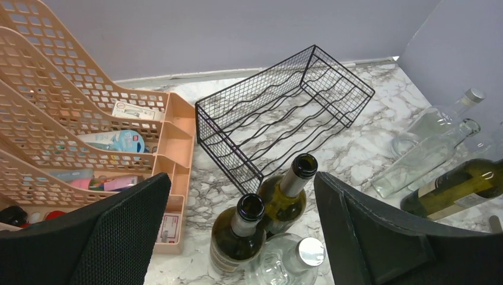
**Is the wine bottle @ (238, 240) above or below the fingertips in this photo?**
In the photo, the wine bottle @ (238, 240) is below the fingertips.

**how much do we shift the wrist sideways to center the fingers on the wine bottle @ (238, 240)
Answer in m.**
My estimate is 0.012 m left.

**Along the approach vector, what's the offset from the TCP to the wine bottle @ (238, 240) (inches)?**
1.2 in more.

